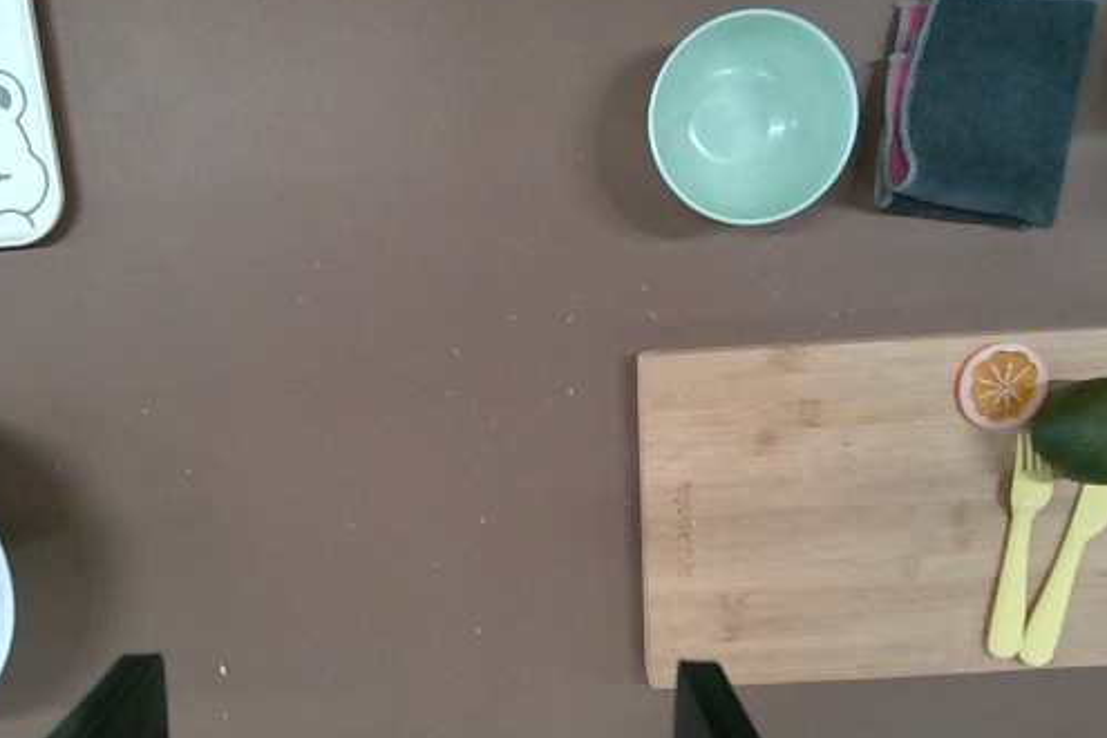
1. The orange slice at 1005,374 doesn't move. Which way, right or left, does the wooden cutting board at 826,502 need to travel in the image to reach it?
right
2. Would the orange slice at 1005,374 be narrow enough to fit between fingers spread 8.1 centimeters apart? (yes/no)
yes
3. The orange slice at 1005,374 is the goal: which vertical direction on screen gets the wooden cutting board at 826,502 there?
up
